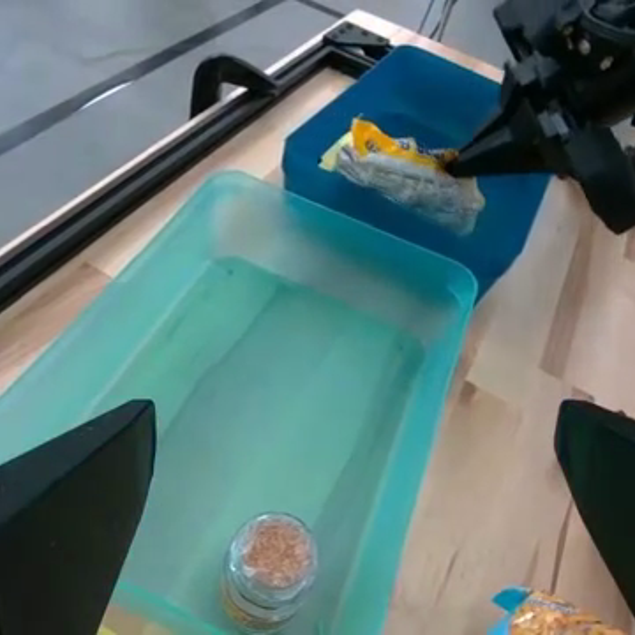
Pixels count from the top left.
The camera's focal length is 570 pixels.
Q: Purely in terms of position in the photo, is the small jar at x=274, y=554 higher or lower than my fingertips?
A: lower
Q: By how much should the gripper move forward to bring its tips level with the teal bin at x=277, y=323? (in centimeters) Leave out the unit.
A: 27.0
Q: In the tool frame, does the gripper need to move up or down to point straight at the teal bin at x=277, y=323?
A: down
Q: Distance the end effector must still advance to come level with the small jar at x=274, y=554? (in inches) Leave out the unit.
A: 3.6
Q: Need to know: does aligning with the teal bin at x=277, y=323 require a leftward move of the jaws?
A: yes
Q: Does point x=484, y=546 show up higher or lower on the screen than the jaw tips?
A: lower
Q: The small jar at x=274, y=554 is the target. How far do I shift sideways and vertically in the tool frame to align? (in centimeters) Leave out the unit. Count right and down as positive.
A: [-2.5, 11.4]
